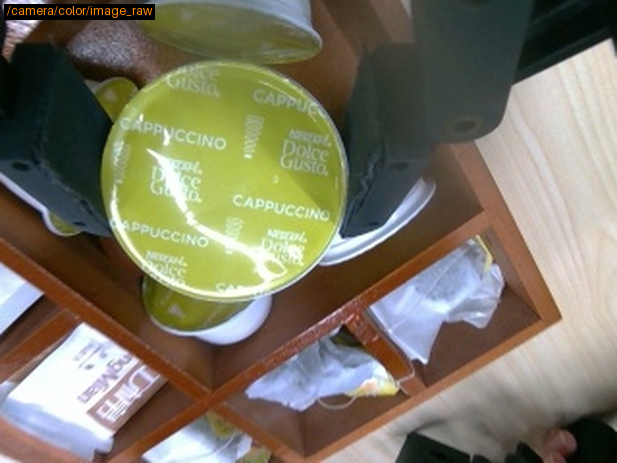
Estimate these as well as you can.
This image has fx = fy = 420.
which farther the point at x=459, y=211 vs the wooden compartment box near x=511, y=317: the wooden compartment box near x=511, y=317
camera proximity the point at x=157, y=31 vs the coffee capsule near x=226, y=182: the coffee capsule near x=226, y=182
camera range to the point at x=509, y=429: 30.5cm
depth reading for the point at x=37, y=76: 6.8cm
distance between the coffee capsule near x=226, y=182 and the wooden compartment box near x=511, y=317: 15.0cm
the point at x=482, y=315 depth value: 18.9cm
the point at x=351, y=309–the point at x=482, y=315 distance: 6.9cm
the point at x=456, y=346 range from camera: 18.8cm
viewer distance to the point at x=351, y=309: 15.4cm
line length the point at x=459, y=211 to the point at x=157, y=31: 11.3cm
